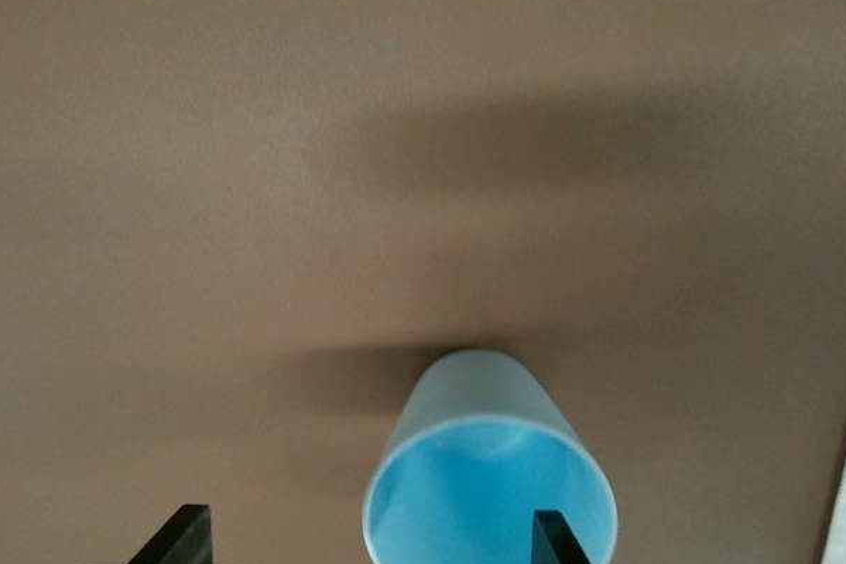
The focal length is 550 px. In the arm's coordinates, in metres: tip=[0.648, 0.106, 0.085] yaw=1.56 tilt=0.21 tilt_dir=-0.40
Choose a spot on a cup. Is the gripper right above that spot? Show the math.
Cup: at (487, 478)
Where the gripper would land: (376, 515)
Error right in the picture ≈ 0.040 m
Error up in the picture ≈ -0.026 m, after correcting for the viewing angle (in raw pixels, the point is above the landing spot)
Picture right, in the arm's axes = (cos(yaw), sin(yaw)) = (cos(1.56), sin(1.56)) = (0.011, 1.000)
Picture up, in the arm's axes = (-sin(yaw), cos(yaw)) = (-1.000, 0.011)
Move = error right × picture right + error up × picture up = 0.040 × (0.011, 1.000) + (-0.026) × (-1.000, 0.011) = (0.026, 0.040) m
Goal = tip + move = (0.648, 0.106) + (0.026, 0.040) = (0.674, 0.146) m
Distance to move = √(0.026² + 0.040²) = 0.048 m
Lined up (within 0.02 m)? 0.048 ≥ 0.02, so no
